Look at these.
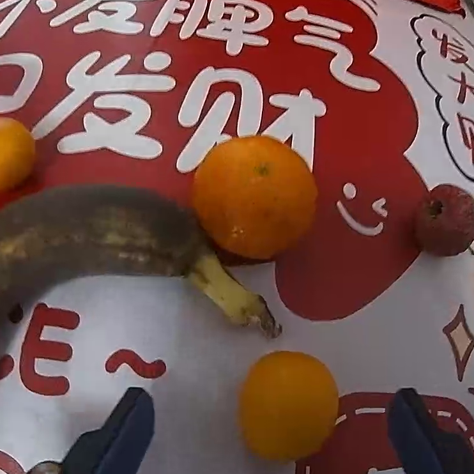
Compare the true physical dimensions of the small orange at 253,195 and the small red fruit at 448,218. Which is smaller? The small red fruit
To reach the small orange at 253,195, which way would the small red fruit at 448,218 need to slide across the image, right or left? Left
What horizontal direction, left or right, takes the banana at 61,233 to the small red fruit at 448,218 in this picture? Right
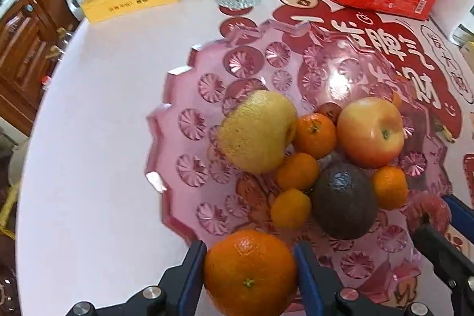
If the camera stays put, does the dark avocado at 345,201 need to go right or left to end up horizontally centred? Left
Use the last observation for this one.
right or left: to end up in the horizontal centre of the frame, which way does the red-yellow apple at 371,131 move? Left
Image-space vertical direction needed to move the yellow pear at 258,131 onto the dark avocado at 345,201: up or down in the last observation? Down
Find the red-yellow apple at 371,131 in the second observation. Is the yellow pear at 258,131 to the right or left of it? Left
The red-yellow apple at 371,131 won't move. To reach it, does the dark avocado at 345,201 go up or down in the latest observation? Up
